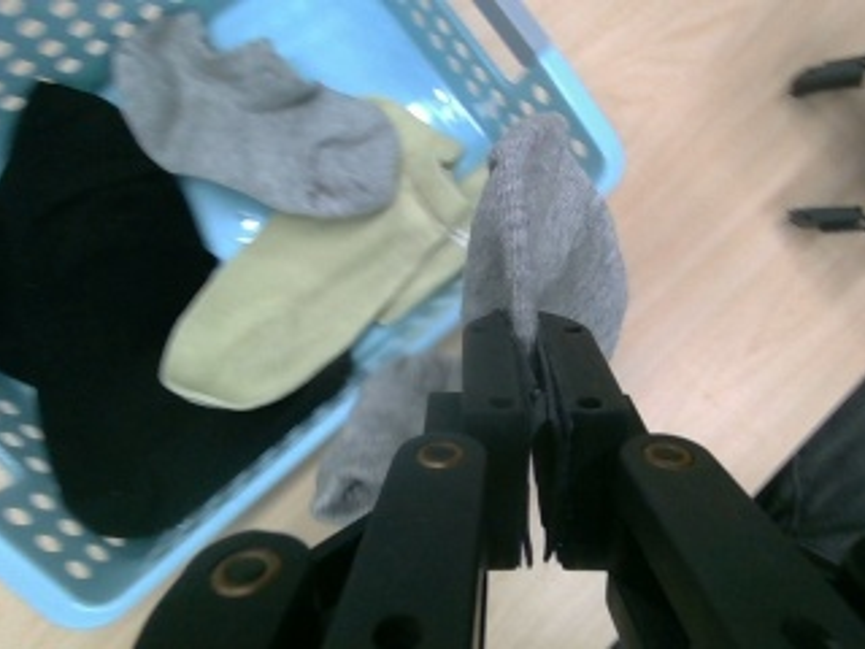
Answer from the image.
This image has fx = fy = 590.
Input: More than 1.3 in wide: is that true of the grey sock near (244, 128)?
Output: yes
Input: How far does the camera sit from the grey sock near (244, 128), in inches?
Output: Roughly 11.3 in.
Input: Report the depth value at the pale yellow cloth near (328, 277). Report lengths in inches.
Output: About 11.9 in from the camera.
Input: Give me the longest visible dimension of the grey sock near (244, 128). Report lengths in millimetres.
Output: Somewhere around 139 mm.
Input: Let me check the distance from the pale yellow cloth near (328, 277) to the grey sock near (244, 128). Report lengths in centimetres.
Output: roughly 8.3 cm
